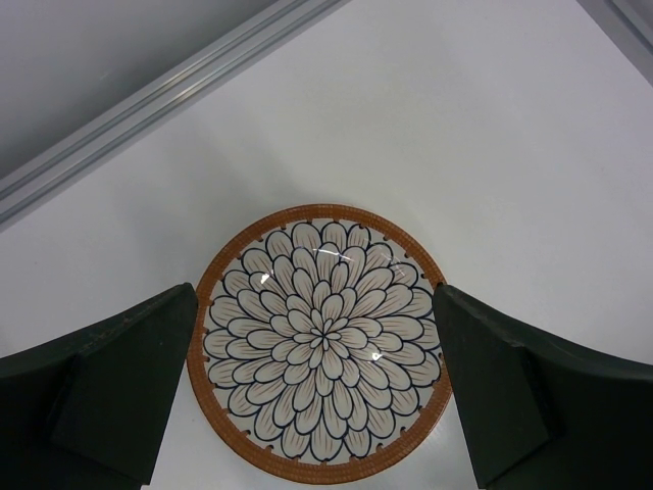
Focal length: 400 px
What forward distance along the tool axis separates the fingertips from the scale-patterned plate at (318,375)?
4.4 cm forward.

